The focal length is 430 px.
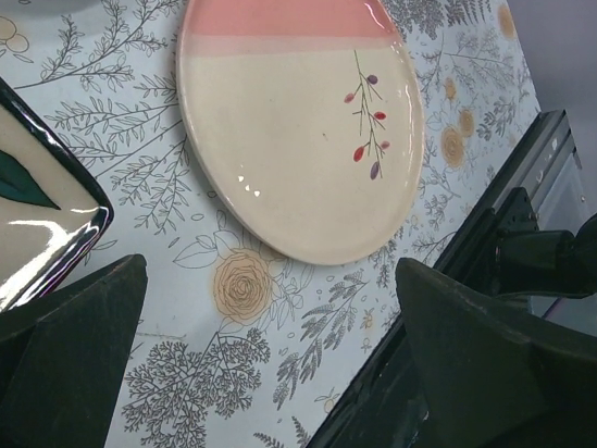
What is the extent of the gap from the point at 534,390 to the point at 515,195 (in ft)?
1.490

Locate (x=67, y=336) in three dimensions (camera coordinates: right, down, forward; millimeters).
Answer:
(-51, 25, 92)

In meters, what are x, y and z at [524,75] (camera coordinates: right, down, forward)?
(0.276, -0.181, 0.528)

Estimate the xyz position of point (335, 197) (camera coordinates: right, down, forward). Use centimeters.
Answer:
(2.4, -1.8, 28.8)

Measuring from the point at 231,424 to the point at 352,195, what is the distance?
16.2cm

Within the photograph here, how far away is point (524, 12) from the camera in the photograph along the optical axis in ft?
1.760

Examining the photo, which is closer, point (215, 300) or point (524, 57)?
point (215, 300)

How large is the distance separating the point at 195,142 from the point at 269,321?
0.362ft

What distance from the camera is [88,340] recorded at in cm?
10.2

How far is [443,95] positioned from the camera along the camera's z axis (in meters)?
0.396

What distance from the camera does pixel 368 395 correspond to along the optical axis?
0.307 metres

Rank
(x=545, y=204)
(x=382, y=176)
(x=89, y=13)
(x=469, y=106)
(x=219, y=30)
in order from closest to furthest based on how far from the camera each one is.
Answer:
(x=89, y=13), (x=219, y=30), (x=382, y=176), (x=469, y=106), (x=545, y=204)

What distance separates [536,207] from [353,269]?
33.6 cm

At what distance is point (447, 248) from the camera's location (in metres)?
0.385

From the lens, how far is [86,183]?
0.150m

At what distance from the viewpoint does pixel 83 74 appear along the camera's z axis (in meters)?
0.187

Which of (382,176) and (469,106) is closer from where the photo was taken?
(382,176)

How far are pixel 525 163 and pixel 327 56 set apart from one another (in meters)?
0.338

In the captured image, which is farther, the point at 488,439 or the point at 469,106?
the point at 469,106

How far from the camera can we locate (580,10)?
1.671 feet

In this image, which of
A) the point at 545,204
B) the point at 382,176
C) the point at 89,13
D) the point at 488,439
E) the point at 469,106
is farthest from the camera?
the point at 545,204

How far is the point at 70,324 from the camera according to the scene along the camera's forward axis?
93mm

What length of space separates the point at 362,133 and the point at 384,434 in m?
0.218
